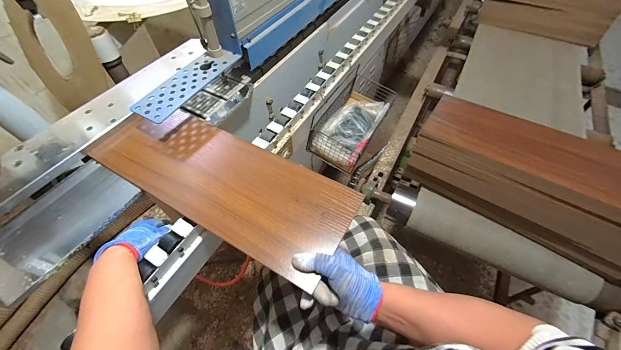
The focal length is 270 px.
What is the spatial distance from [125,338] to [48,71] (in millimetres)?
1238

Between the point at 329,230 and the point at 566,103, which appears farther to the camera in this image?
the point at 566,103

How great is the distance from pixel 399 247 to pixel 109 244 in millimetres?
518

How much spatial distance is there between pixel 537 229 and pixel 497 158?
200 mm

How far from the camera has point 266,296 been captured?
578 millimetres

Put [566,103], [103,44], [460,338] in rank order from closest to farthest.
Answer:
[460,338] < [103,44] < [566,103]

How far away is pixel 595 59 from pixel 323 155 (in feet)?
4.53

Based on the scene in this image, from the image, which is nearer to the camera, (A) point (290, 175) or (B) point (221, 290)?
(A) point (290, 175)

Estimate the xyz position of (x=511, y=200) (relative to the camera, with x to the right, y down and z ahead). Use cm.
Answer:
(44.1, 5.6, 58.3)

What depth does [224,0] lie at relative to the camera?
48.2 centimetres

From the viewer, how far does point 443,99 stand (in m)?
0.66

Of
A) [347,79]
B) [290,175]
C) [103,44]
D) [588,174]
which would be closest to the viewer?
[290,175]

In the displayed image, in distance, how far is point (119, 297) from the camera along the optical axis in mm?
315

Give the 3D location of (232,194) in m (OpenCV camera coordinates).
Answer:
(-0.123, 0.031, 0.422)

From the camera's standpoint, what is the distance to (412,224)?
2.281 ft

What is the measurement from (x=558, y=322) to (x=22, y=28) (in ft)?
8.12

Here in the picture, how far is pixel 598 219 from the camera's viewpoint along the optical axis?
0.51m

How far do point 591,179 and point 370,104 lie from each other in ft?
1.66

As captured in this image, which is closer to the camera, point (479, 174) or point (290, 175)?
point (290, 175)

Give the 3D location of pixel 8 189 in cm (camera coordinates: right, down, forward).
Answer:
(-48.8, 2.4, 42.8)

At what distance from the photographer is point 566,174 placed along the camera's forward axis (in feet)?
1.72

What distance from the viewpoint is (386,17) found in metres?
0.83

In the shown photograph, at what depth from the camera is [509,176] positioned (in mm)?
551
